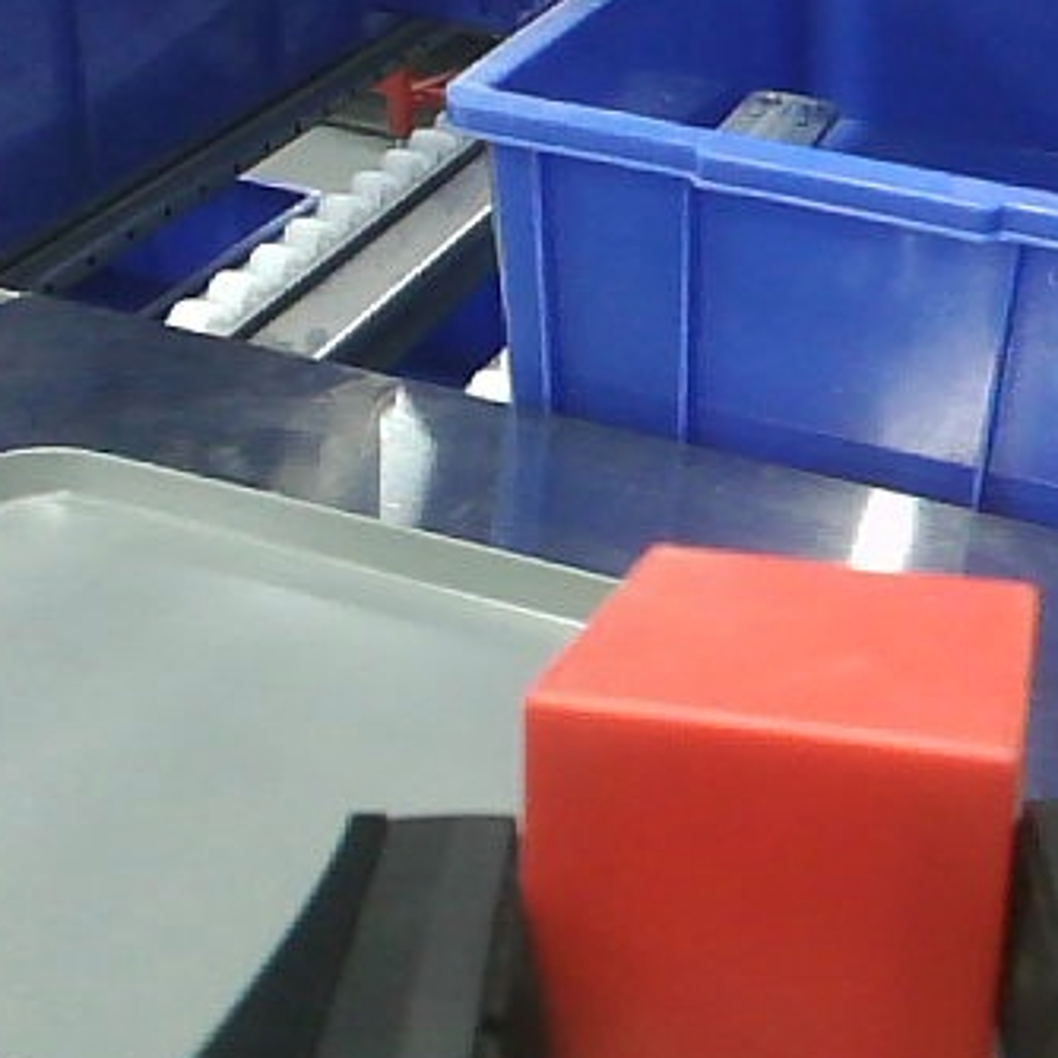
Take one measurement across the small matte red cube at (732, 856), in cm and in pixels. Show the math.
Physical size ≈ 3.3 cm
Edges: (526, 836), (1005, 884)
Apparent size = √((1005 - 526)² + (884 - 836)²) = 481 px
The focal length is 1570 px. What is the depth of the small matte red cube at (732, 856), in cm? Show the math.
Depth = focal length · physical size / apparent size = 1570 · 3.3 / 481 = 10.8 cm
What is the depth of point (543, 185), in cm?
63.9
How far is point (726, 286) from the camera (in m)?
0.637
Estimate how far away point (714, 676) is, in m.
0.114
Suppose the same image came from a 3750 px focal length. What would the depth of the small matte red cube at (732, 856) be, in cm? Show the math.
Depth = focal length · physical size / apparent size = 3750 · 3.3 / 481 = 25.7 cm
